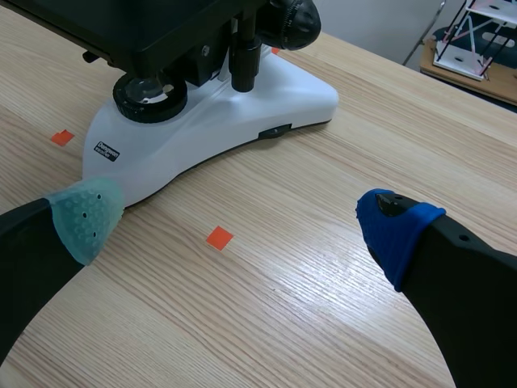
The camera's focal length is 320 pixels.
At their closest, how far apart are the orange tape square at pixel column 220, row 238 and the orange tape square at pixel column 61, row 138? about 197 mm
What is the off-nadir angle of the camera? about 32°
